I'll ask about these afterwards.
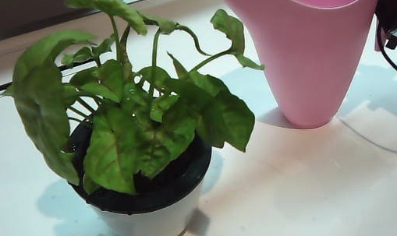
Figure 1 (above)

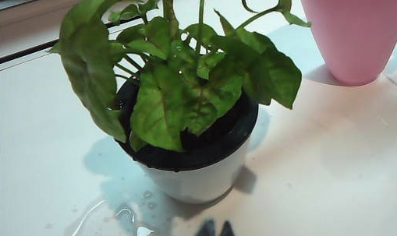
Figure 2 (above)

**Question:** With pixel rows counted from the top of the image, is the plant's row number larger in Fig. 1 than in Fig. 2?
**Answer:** yes

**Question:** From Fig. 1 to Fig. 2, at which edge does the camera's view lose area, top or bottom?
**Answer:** top

